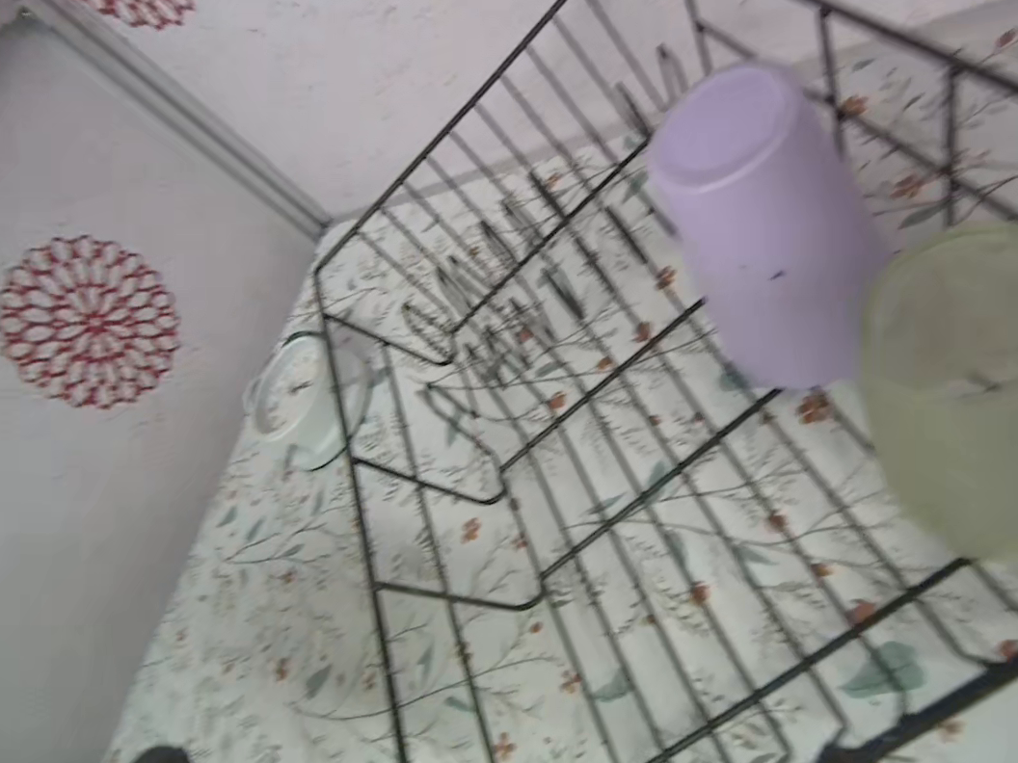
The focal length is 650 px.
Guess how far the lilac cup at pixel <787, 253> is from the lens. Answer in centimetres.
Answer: I'd say 25.9 cm.
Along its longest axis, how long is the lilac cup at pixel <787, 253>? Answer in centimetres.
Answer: Roughly 14.4 cm.
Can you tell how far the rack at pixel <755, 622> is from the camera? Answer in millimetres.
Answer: That's 319 mm.
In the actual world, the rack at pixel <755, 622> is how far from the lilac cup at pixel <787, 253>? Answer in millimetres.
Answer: About 167 mm.
